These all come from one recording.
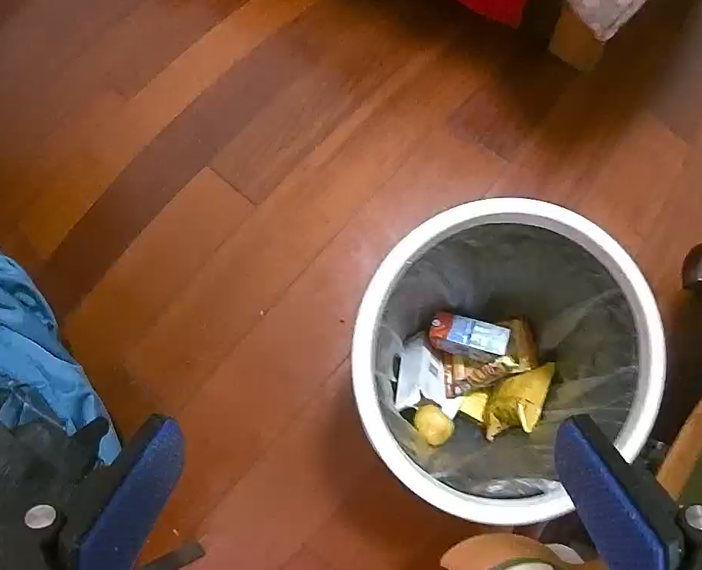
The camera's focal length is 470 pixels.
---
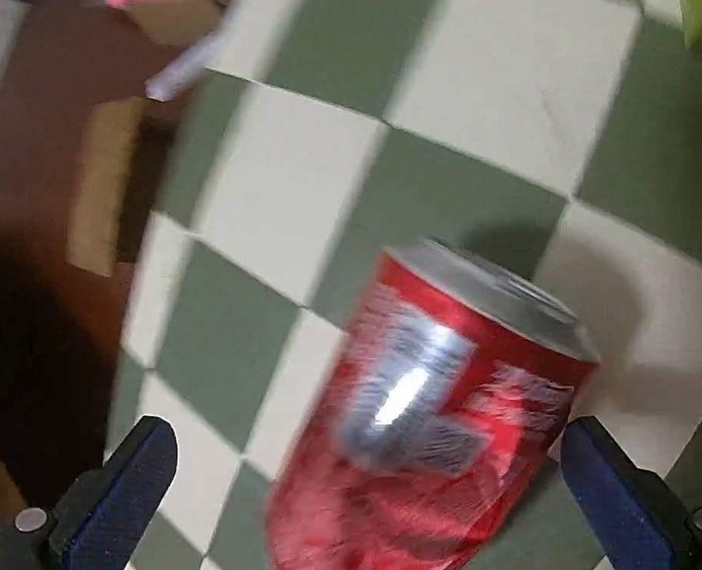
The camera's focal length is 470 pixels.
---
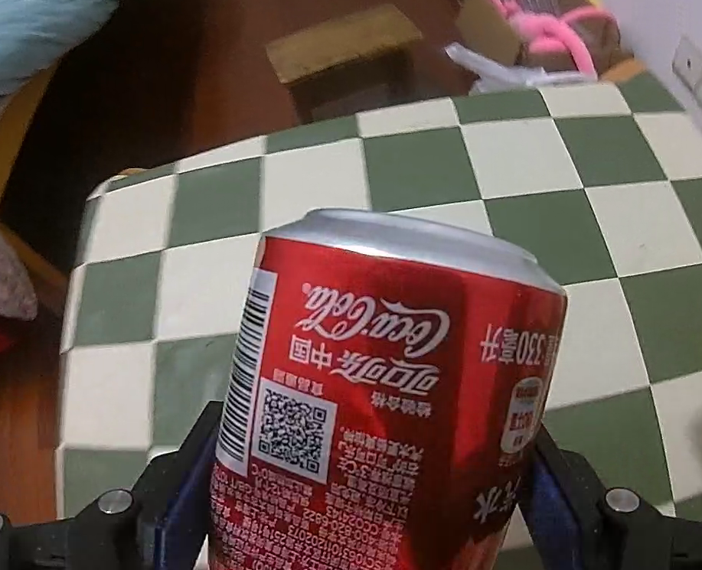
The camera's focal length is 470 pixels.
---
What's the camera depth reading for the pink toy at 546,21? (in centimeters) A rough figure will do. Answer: About 74 centimetres.
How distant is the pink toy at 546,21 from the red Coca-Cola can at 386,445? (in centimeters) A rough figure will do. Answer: About 93 centimetres.
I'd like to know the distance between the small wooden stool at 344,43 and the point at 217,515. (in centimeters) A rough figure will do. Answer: About 84 centimetres.
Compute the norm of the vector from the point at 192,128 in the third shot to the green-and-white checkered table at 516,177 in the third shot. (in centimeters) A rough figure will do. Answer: About 91 centimetres.
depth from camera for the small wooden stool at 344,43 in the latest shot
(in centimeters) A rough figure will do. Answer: About 77 centimetres.
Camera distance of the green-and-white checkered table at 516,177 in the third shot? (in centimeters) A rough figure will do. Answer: About 32 centimetres.
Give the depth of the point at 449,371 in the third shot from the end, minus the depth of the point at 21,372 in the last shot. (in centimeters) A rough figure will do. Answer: -28 centimetres.
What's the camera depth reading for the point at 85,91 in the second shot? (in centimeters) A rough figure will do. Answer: About 106 centimetres.
